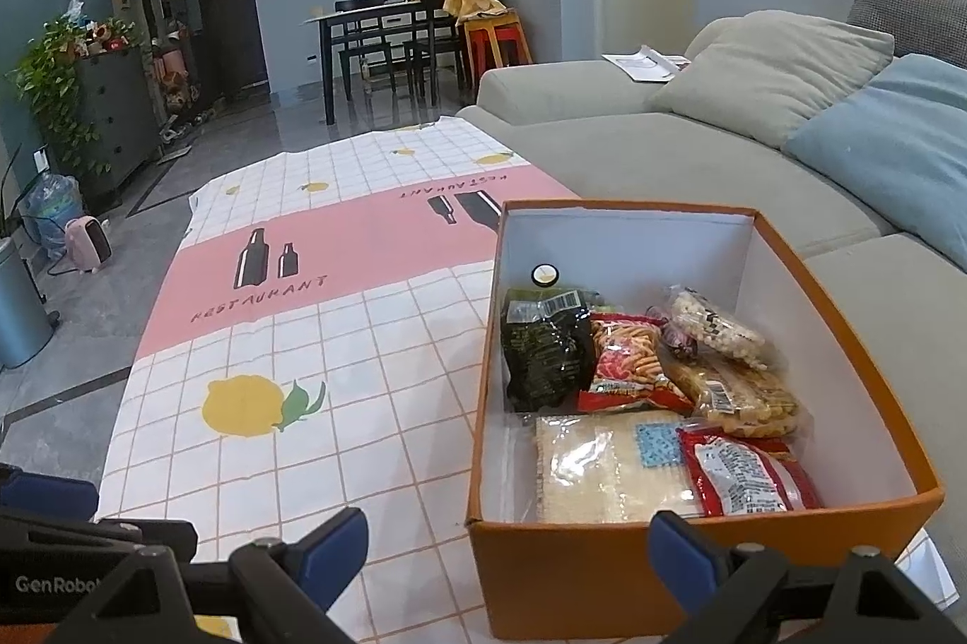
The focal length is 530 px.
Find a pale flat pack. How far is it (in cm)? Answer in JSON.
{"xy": [604, 469], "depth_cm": 31.0}
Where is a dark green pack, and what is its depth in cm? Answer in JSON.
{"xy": [543, 356], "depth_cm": 33.9}
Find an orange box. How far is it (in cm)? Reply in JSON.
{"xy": [589, 575], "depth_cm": 20.6}
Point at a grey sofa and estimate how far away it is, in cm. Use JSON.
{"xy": [660, 148], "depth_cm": 83.5}
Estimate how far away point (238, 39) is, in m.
3.869
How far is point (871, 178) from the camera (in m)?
0.621
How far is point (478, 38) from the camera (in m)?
2.431
